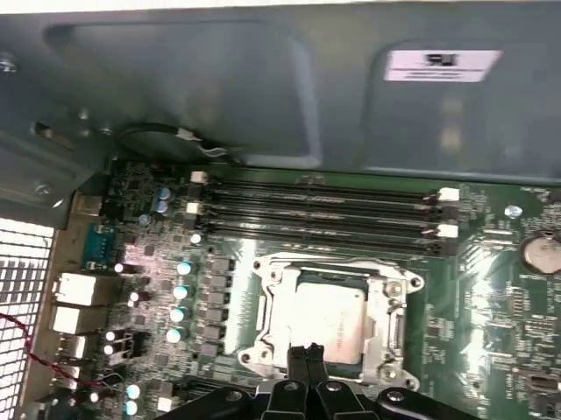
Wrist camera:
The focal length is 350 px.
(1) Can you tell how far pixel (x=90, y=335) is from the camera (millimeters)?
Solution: 216 millimeters.
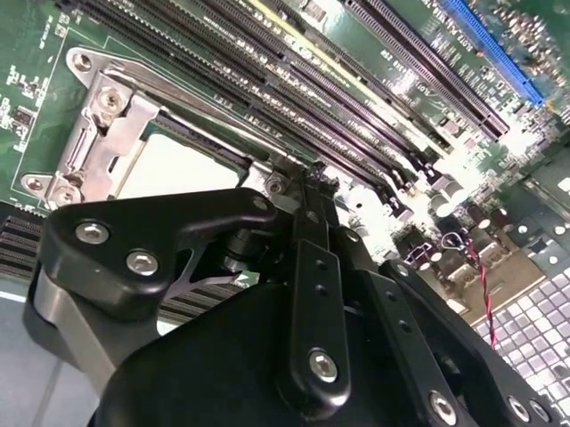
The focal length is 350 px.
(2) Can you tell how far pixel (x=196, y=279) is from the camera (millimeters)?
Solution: 104 millimeters.
